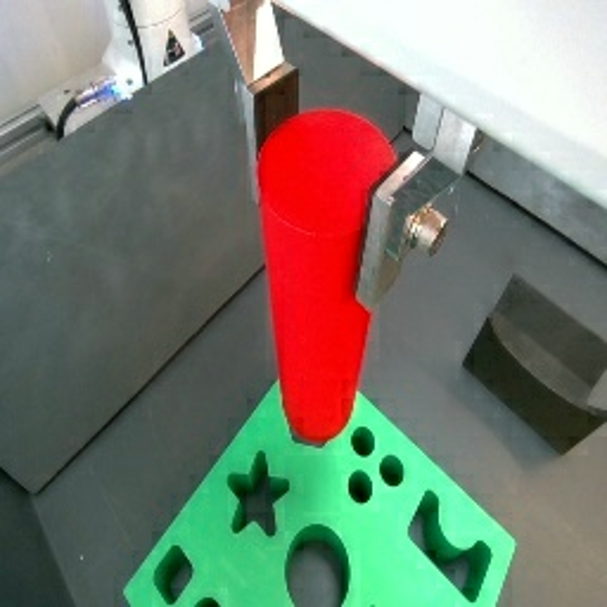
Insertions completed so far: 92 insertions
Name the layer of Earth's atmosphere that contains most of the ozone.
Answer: Most of the ozone is found in the stratosphere.
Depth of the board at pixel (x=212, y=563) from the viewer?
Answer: about 0.306 m
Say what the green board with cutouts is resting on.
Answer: On the dark grey surface.
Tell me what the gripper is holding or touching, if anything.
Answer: The gripper is holding a red cylinder between its metal fingers.
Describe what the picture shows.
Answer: A gripper holds a red cylinder above a green board with shaped cutouts, with a dark block resting on the grey surface to the right.
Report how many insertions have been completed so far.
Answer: 92 insertions have been completed so far.
